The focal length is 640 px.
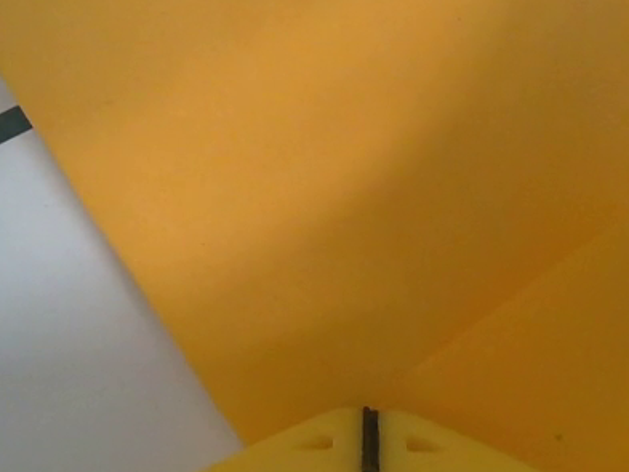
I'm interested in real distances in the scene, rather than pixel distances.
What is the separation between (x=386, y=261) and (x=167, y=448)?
1.66 inches

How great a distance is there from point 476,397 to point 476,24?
6.1 centimetres

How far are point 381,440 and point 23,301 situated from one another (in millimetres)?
54

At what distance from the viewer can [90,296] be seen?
94 millimetres

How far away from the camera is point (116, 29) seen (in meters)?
0.095

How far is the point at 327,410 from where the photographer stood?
0.096 meters

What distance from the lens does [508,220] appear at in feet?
0.334

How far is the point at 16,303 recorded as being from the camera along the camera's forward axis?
92mm

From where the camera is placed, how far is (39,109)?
0.307 ft

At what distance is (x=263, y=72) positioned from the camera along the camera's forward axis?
9.8 centimetres

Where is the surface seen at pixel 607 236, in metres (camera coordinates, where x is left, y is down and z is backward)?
(-0.050, 0.000, -0.104)

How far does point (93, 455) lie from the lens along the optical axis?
3.63 inches

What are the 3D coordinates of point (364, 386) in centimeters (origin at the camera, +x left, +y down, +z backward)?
(-0.8, 2.3, -9.7)

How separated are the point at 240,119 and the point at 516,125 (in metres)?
0.045

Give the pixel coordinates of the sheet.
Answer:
(335, 128)
